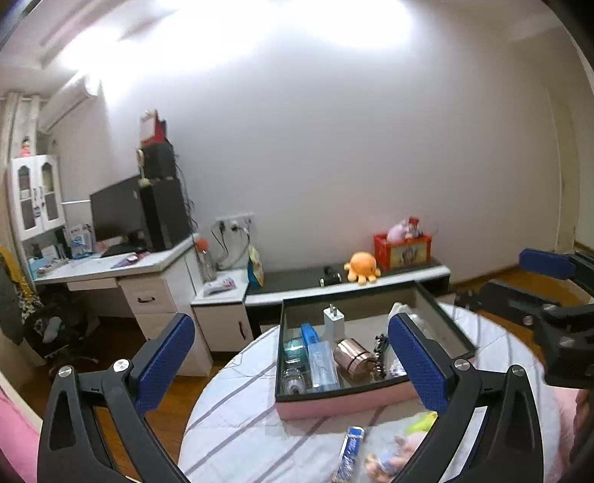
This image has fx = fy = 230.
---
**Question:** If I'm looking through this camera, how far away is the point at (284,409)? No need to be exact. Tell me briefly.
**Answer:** The point at (284,409) is at a depth of 23 cm.

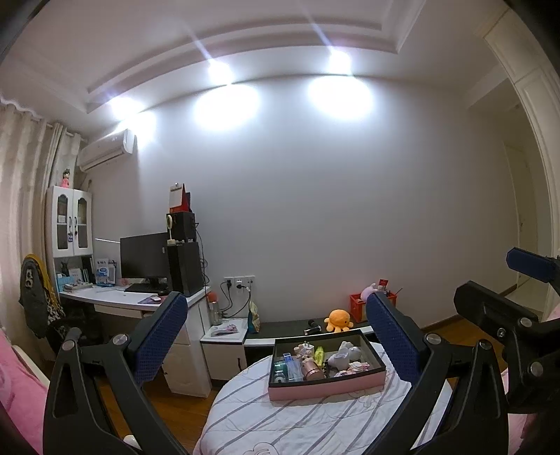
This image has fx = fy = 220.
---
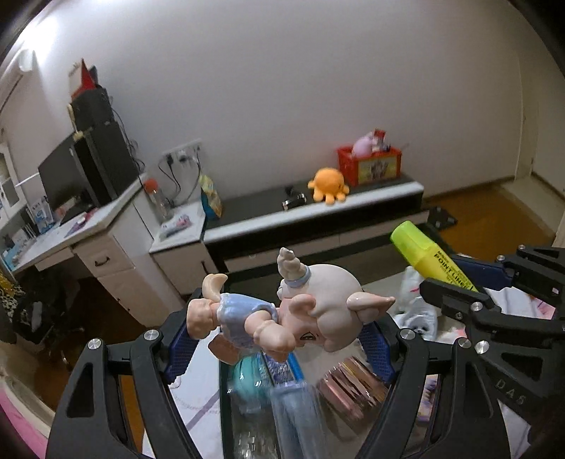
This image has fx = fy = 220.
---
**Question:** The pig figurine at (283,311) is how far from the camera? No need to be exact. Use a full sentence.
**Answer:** The camera is separated from the pig figurine at (283,311) by 7 cm.

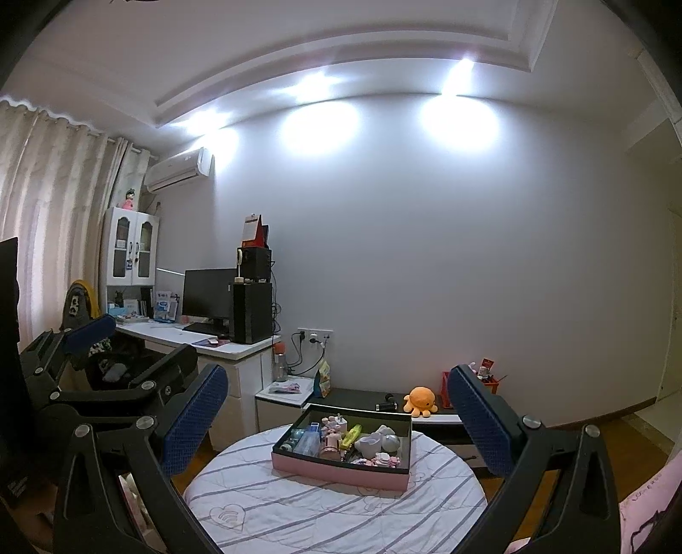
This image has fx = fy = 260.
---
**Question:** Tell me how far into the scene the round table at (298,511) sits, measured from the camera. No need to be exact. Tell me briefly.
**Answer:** The depth of the round table at (298,511) is 32 cm.

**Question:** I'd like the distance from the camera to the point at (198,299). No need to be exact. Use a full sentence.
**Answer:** The camera sees the point at (198,299) at a depth of 175 cm.

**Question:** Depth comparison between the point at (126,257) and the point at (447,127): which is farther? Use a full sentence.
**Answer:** Of the point at (126,257) and the point at (447,127), the more remote from the camera is the point at (126,257).

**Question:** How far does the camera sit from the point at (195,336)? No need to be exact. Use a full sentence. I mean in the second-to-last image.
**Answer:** The camera sees the point at (195,336) at a depth of 8 cm.

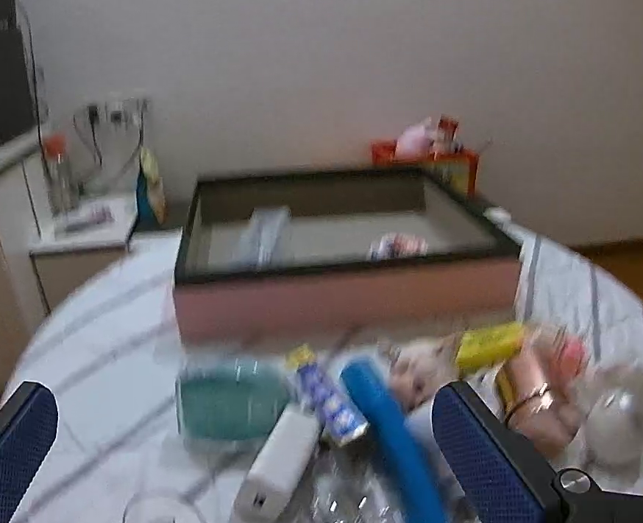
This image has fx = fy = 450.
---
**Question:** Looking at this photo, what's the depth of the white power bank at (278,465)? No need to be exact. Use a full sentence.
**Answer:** Seen from the camera, the white power bank at (278,465) lies at a depth of 19 cm.

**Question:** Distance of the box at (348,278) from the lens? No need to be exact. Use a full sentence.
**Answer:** The range from the camera to the box at (348,278) is 32 cm.

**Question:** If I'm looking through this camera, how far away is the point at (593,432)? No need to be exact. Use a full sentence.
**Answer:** The camera is separated from the point at (593,432) by 22 cm.

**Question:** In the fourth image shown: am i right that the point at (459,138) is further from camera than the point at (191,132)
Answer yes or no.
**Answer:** No

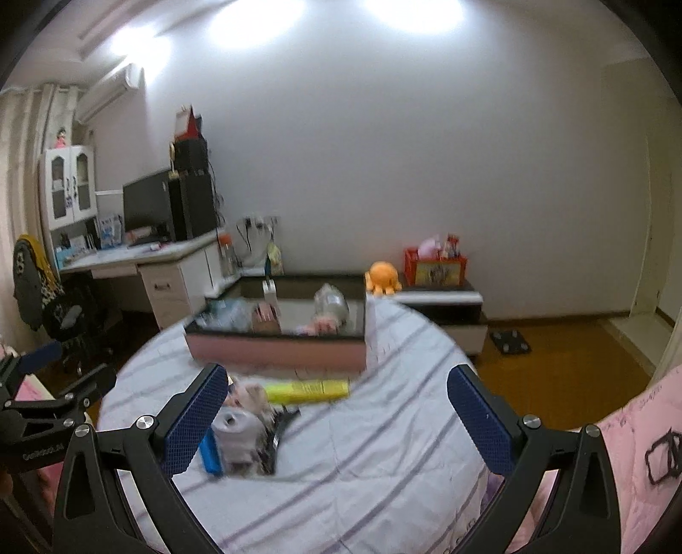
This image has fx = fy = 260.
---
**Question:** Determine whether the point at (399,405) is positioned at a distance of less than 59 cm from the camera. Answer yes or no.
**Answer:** Yes

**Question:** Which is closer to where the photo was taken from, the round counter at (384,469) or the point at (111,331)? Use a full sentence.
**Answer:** Between the round counter at (384,469) and the point at (111,331), the lens is nearest to the round counter at (384,469).

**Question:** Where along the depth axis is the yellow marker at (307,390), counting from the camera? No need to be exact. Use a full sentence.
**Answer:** The z-distance from the camera to the yellow marker at (307,390) is 29 cm.

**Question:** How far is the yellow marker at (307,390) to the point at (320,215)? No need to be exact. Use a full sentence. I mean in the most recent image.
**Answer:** The point at (320,215) lies at a distance from the yellow marker at (307,390) of about 127 cm.

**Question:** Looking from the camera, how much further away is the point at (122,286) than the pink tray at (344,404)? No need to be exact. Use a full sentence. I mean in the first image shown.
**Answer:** Compared with the pink tray at (344,404), the point at (122,286) is farther from the lens by 67 cm.

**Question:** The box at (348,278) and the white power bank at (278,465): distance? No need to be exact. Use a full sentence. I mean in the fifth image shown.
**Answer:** From the box at (348,278) to the white power bank at (278,465) it is 16 cm.

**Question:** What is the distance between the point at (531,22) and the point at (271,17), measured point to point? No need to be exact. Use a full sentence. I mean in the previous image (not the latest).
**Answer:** From the point at (531,22) to the point at (271,17) it is 100 cm.

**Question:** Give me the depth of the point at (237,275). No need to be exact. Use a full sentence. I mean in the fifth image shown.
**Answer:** Along the camera's viewing axis, the point at (237,275) is 31 cm out.

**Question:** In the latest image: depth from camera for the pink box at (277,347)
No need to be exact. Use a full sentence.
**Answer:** The scene depth at the pink box at (277,347) is 34 cm.

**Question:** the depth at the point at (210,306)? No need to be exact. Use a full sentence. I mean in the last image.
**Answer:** The distance from the camera to the point at (210,306) is 42 cm.

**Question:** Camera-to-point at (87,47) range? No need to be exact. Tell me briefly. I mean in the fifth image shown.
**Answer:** The point at (87,47) sits 118 cm from the camera.

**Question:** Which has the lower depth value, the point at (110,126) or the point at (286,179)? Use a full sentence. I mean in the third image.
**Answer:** Comparing how far the point at (110,126) and the point at (286,179) are from the camera, the nearer is the point at (110,126).

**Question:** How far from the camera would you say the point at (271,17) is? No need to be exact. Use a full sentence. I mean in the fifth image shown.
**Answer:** From the lens, the point at (271,17) is about 127 cm away.

